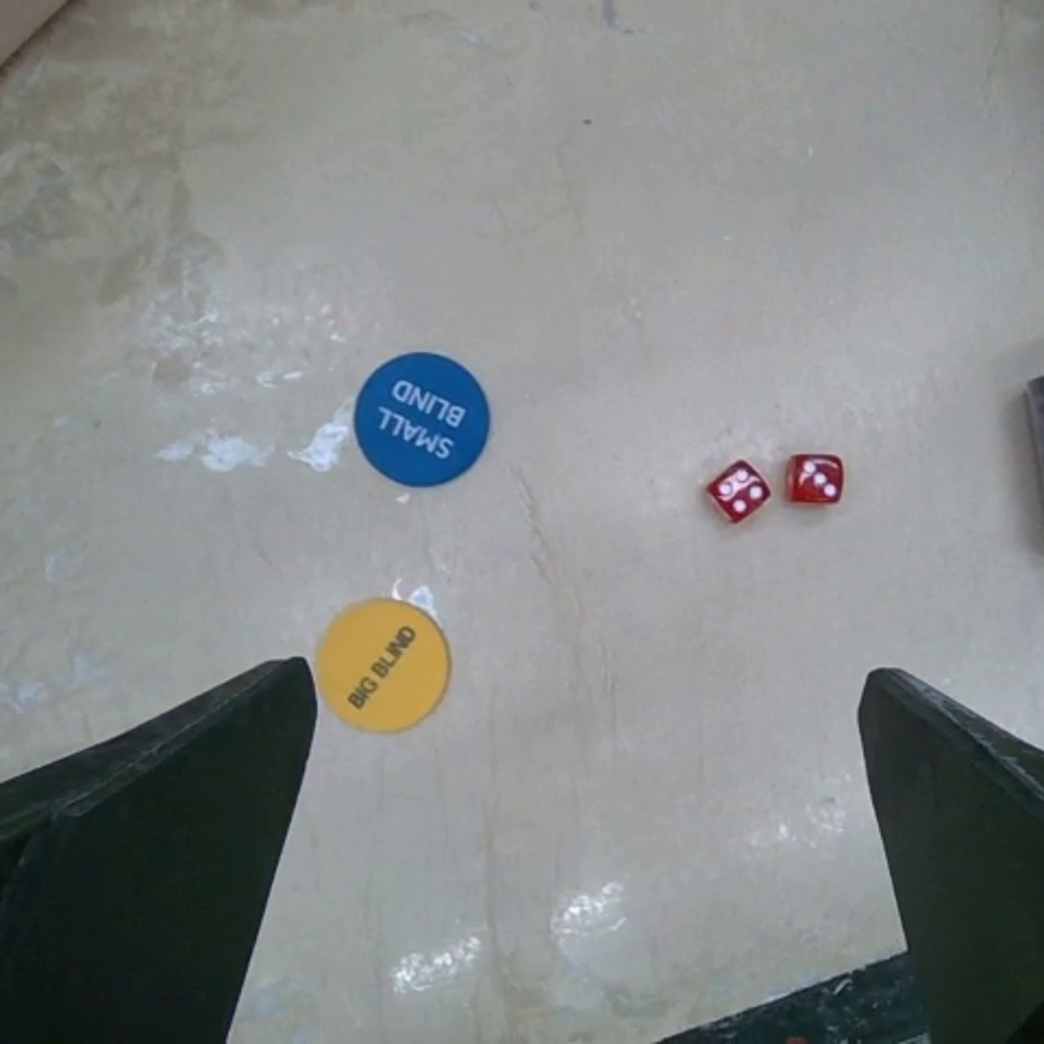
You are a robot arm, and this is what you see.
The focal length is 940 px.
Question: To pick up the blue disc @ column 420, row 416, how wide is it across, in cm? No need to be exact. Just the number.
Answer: 5

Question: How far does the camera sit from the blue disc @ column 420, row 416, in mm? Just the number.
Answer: 342

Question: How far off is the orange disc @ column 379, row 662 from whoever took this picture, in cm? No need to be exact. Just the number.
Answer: 34

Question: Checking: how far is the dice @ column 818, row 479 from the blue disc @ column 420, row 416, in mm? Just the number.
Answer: 146

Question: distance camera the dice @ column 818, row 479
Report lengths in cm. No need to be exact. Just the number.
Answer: 33

